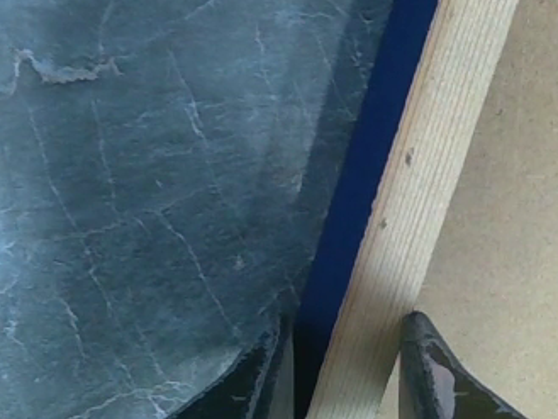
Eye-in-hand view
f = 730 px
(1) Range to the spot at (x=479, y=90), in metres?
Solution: 0.127 metres
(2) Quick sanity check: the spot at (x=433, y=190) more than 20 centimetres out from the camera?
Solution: no
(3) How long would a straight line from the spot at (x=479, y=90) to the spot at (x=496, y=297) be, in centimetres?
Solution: 5.0 centimetres
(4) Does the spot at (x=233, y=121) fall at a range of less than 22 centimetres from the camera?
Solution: yes
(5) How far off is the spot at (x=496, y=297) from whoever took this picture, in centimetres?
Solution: 15.4 centimetres
